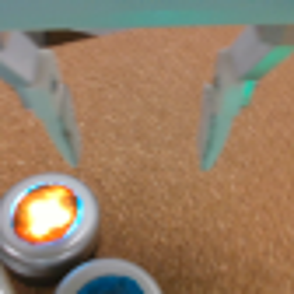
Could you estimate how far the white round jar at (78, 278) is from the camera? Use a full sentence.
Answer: The camera's distance to the white round jar at (78, 278) comes out to 21.0 cm.
